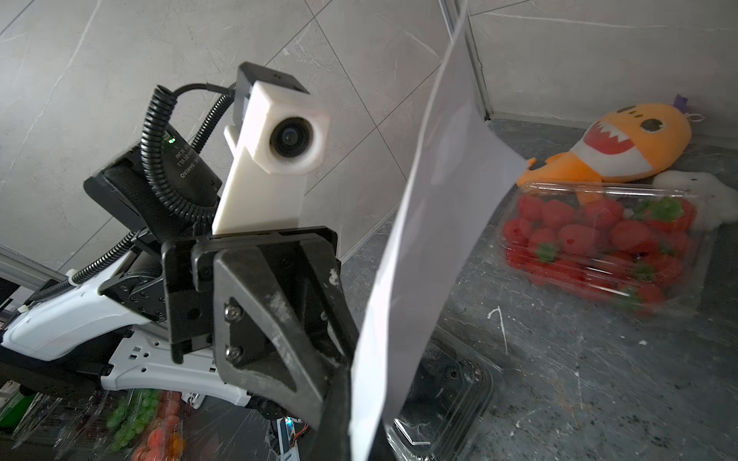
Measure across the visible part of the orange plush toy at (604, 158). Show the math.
Real size ≈ 9.5 cm
Edge pixels: (595, 122), (610, 182)
Size in pixels = √((610 - 595)² + (182 - 122)²) = 62 px
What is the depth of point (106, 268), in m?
0.236
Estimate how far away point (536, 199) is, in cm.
41.2
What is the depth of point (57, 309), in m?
0.242
